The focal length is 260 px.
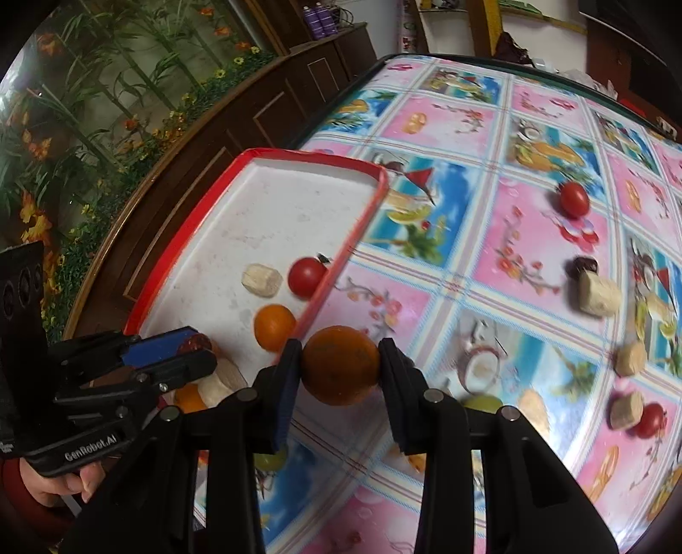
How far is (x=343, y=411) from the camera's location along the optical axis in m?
0.17

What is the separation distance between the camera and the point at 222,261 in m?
0.26

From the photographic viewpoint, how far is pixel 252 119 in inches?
36.00

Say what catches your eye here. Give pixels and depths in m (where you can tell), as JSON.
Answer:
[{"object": "date", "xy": [584, 265]}, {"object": "tomato", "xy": [574, 199]}, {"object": "orange", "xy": [339, 370], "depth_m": 0.099}, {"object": "green fruit", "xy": [481, 402], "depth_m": 0.132}]

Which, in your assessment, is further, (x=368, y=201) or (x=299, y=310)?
(x=368, y=201)

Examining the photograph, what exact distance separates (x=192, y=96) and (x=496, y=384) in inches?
46.29

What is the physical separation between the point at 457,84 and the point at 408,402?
0.46 meters

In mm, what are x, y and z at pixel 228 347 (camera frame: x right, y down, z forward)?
(-98, 59, 217)

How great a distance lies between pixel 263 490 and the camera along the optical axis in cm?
15.4

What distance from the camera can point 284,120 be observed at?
1058 millimetres

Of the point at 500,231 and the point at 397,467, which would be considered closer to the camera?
the point at 397,467

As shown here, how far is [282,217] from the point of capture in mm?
262

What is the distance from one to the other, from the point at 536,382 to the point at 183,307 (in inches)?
13.11

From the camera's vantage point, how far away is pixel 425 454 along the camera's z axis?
0.446ft

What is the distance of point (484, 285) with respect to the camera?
0.566 ft

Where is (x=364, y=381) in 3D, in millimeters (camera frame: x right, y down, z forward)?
(11, 40, 100)

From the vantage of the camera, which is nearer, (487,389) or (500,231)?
(487,389)

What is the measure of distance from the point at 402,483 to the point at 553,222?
239mm
